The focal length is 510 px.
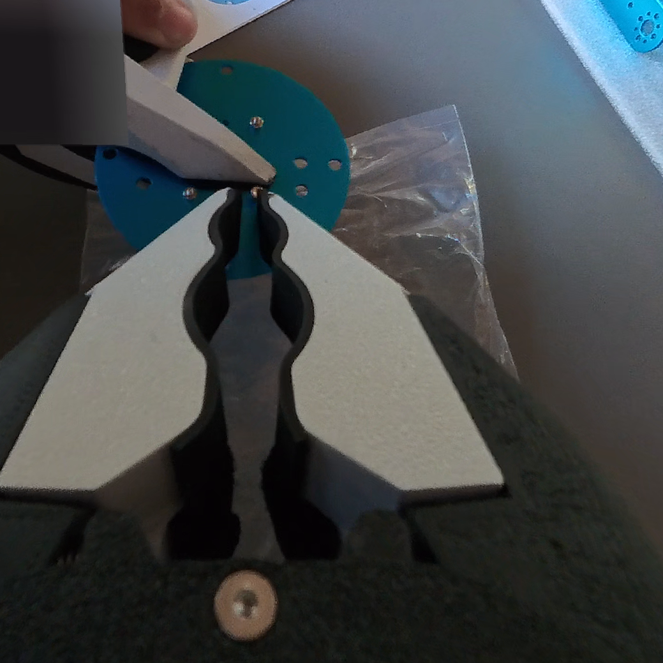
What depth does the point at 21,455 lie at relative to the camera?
0.216 feet

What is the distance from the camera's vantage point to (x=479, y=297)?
0.225 metres

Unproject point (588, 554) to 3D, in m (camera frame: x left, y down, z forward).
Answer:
(-0.027, 0.023, 0.067)

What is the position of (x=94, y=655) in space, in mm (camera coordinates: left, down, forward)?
(22, 28, 49)

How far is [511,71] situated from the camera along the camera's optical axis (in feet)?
0.932

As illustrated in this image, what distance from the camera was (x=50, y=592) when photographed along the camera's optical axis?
52 millimetres

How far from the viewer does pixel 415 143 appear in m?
0.236

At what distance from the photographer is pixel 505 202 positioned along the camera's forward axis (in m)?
0.255

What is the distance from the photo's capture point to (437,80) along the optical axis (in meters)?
0.274

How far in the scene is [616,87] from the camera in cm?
28.7

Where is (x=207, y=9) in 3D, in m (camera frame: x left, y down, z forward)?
(0.072, -0.188, 0.263)

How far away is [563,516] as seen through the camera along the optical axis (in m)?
0.070
